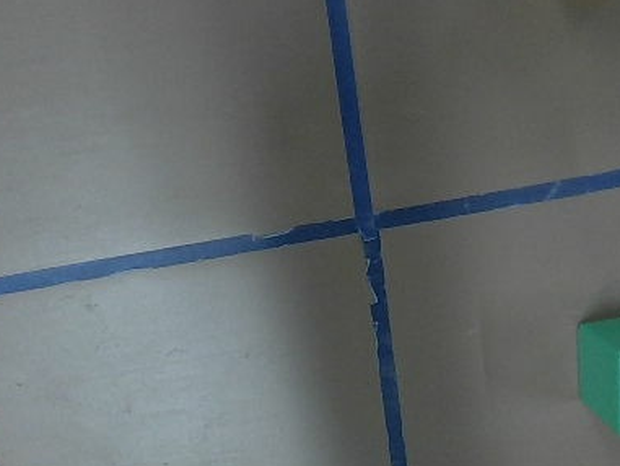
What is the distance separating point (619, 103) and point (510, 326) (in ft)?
0.44

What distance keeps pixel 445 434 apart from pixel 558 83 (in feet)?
0.68

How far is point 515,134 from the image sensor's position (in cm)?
41.6

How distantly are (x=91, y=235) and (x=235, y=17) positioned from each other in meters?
0.14

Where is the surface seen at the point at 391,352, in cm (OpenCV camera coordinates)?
(4.7, 6.9, 43.4)

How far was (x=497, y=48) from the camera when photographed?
406mm

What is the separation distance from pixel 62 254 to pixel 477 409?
0.837ft

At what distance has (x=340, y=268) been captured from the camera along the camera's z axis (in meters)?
0.42

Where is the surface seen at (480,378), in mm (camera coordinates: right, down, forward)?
(100, 86, 443)

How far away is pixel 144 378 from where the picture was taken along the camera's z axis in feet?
1.38

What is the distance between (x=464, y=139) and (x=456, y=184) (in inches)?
0.96

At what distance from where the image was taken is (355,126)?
406 mm

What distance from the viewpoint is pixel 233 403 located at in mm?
430

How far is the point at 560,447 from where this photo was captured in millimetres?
458

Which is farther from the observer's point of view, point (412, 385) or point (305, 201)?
point (412, 385)

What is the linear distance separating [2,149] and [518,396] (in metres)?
0.32

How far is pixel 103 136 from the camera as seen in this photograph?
0.39m

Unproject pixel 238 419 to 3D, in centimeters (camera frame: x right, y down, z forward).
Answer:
(-4.2, 10.9, 43.3)

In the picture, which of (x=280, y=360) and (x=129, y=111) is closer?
(x=129, y=111)

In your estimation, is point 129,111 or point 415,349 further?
point 415,349

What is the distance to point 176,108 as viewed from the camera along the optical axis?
15.52 inches
